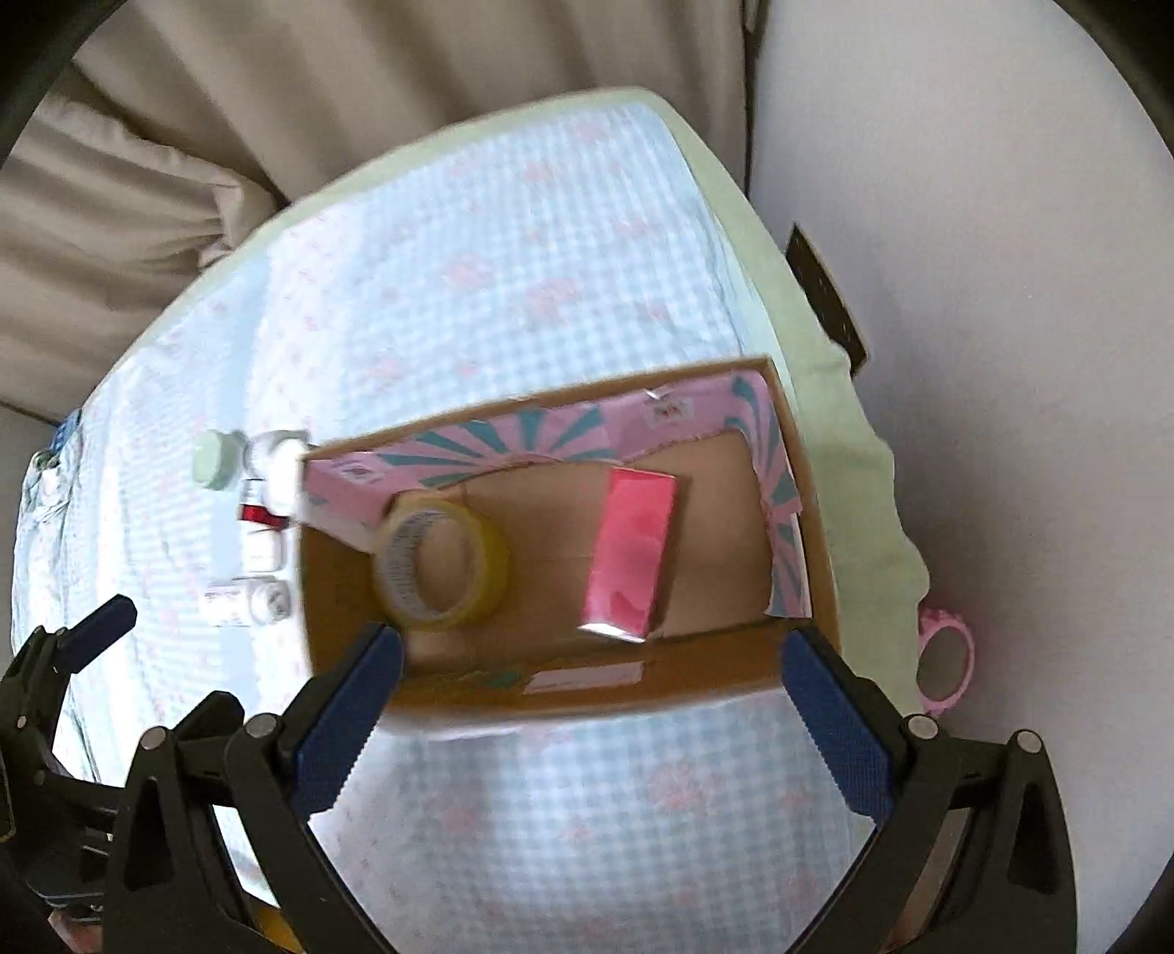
Input: Could you tell me how long the red carton at (629, 563) is in the real world, in m? Just the number.
Output: 0.104
Input: Does the red carton at (629, 563) have a width larger than 0.02 m?
Output: Yes
Input: What depth would a depth sensor at the camera report for the red carton at (629, 563), in m? Just the number.
Output: 0.267
Input: So how far is the red carton at (629, 563) from the cardboard box at (588, 694), in m? Just the number.
Output: 0.084
